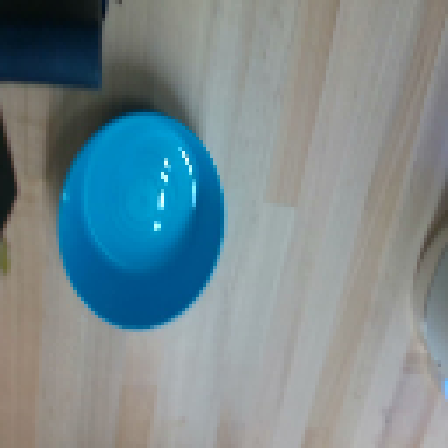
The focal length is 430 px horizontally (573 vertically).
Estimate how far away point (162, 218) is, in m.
0.369
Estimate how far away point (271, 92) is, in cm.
35.7
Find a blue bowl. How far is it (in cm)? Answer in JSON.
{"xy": [141, 208], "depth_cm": 36.4}
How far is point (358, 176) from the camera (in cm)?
39.2
